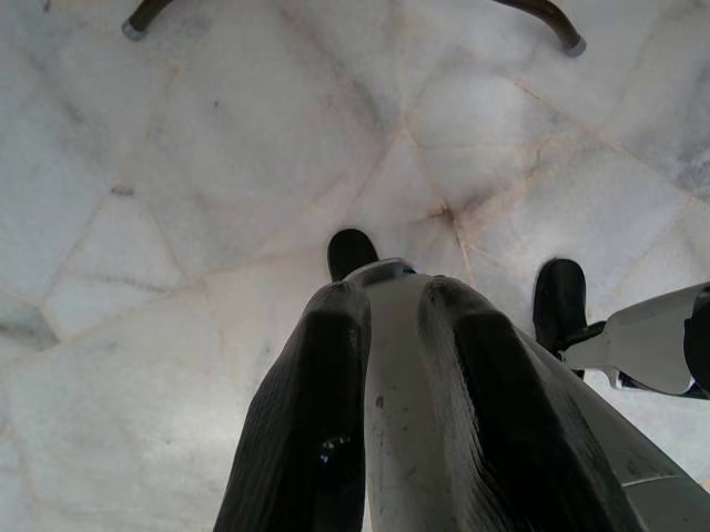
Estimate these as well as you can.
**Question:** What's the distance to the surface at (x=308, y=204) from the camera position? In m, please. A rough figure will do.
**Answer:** approx. 0.65 meters

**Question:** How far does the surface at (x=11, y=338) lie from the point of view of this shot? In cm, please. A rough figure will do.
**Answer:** approx. 65 centimeters

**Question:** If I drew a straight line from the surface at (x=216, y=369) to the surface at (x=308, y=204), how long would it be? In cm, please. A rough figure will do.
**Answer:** approx. 28 centimeters

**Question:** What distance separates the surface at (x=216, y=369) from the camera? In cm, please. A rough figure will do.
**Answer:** approx. 66 centimeters

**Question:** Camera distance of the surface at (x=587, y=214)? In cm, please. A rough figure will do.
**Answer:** approx. 66 centimeters

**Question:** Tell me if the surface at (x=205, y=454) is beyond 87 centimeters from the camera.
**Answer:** nope

